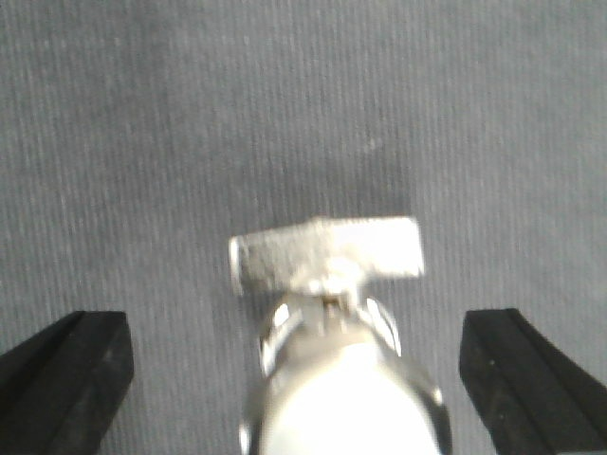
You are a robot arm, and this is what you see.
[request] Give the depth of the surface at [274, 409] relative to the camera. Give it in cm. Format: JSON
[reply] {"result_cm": 9.5}
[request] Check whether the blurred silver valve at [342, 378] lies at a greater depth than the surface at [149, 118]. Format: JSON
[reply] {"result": false}
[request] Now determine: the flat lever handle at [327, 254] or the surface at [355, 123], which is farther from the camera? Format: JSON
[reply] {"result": "surface at [355, 123]"}
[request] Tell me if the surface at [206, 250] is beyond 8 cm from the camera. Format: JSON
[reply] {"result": true}
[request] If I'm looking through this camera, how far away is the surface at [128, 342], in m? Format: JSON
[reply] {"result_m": 0.107}
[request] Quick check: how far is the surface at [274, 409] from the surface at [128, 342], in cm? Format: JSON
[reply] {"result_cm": 3.7}
